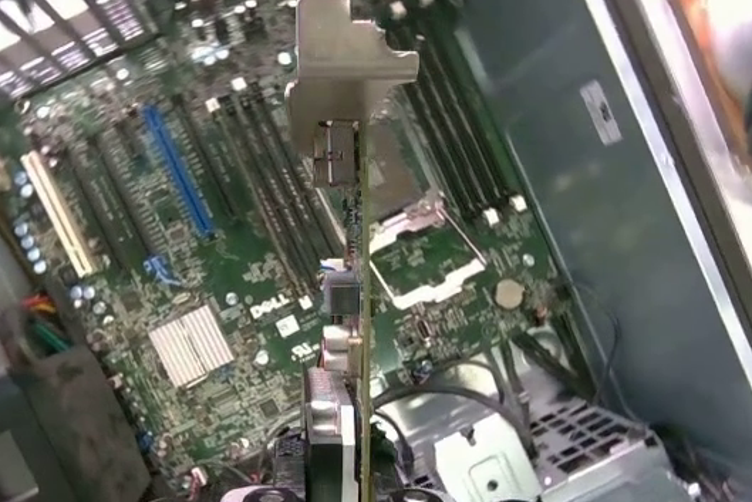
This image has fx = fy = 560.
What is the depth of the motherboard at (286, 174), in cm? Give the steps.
True size ≈ 31.2 cm
Endpoints: (53, 282), (476, 88)
Apparent size = √((476 - 53)² + (282 - 88)²) = 465 px
Distance from the camera = focal length × true size / apparent size = 560 × 31.2 / 465 = 37.6 cm
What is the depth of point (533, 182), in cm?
37.0
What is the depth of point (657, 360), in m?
0.318
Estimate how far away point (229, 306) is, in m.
0.379
